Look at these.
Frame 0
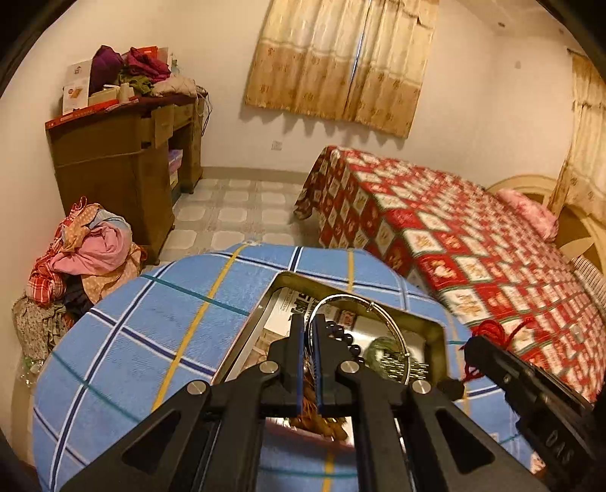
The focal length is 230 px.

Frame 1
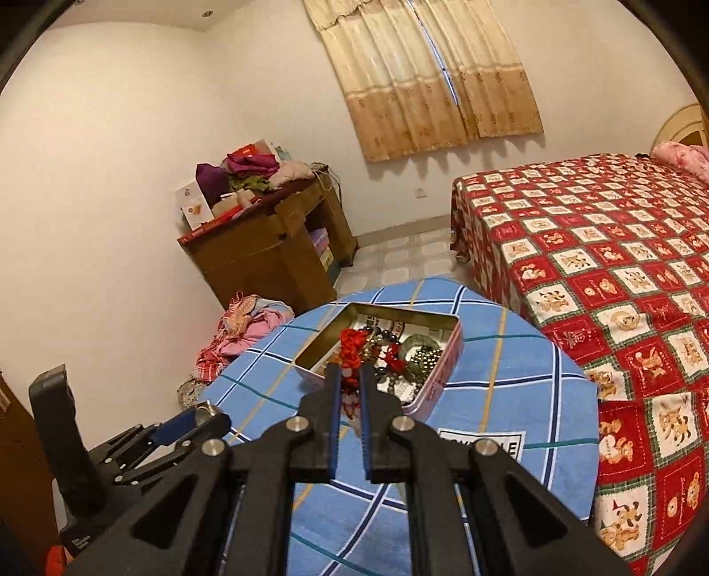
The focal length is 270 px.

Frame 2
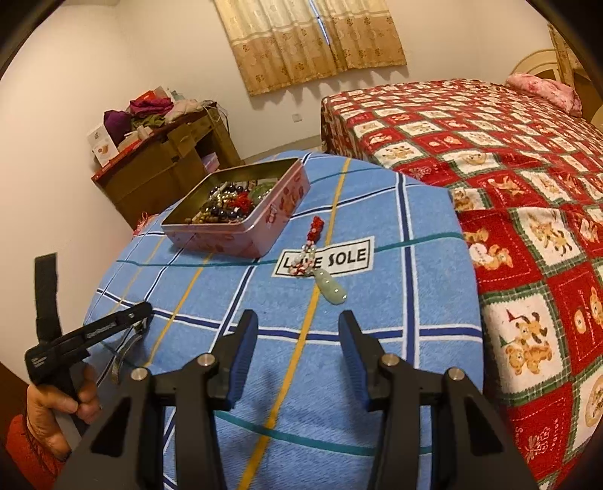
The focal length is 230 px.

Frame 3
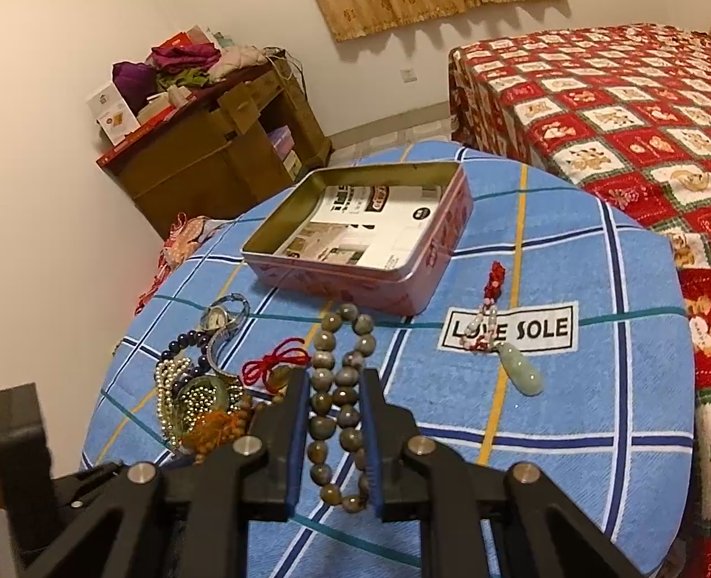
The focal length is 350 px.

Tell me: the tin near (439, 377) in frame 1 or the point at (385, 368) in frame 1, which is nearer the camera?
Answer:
tin near (439, 377) in frame 1
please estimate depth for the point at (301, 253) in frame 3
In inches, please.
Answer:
15.0
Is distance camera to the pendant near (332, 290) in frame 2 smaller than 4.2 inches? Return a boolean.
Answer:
false
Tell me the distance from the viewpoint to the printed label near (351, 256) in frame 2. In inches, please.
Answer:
8.0
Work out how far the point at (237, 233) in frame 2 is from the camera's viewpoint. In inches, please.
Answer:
9.3
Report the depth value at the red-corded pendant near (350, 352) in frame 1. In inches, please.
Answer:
4.8
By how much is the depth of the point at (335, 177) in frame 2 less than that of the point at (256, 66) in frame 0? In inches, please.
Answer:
39.3
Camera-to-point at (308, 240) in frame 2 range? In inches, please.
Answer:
9.4
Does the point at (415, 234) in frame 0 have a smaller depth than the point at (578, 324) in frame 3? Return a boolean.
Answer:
false
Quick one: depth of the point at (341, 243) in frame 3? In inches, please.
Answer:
14.5
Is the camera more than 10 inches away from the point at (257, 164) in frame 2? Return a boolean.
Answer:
true
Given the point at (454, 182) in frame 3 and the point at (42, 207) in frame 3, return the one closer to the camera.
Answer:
point at (454, 182) in frame 3
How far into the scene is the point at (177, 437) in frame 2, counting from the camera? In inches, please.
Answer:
1.6
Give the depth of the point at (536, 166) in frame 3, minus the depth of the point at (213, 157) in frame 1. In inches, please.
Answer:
-44.0
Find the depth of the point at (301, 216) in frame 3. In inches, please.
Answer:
16.5
